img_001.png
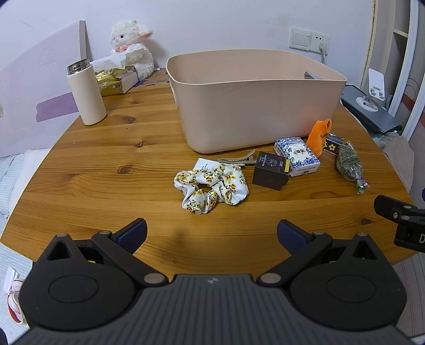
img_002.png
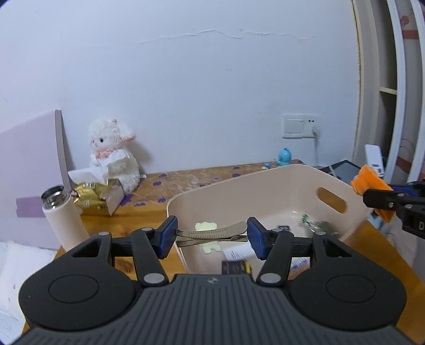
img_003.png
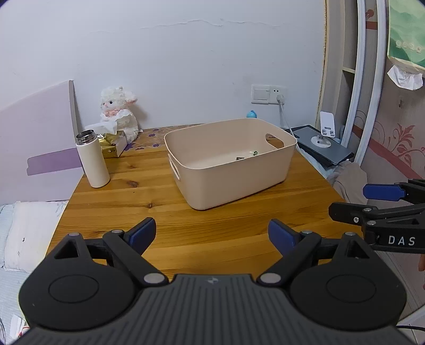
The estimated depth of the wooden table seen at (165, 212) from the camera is 0.417 m.
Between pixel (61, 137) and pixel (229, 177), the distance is 0.750 m.
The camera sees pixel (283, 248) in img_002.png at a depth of 0.081 m.
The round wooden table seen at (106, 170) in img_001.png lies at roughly 0.283 m from the camera.
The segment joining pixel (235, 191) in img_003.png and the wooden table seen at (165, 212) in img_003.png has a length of 0.160 m.
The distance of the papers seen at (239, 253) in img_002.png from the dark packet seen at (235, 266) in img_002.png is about 0.045 m.
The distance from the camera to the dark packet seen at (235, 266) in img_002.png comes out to 0.270 m.
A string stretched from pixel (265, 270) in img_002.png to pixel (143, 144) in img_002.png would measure 0.626 m.
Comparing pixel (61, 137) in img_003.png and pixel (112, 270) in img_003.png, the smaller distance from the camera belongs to pixel (112, 270) in img_003.png.
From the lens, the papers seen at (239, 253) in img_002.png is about 0.314 m away.
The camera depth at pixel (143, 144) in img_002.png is 0.623 m.
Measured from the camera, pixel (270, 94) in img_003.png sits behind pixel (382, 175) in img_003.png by 0.257 m.
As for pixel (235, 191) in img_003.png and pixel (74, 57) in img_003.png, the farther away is pixel (74, 57) in img_003.png.
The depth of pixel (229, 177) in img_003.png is 0.383 m.
